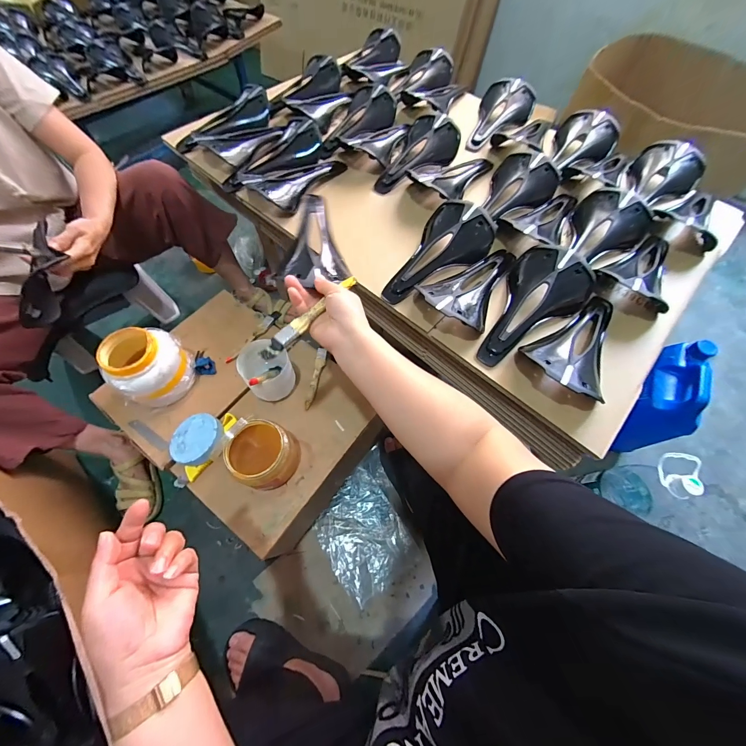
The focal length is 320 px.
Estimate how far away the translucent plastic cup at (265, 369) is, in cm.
64.2
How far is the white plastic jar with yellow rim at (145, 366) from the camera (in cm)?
62.4
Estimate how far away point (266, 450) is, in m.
0.523
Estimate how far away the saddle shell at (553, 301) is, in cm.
51.6
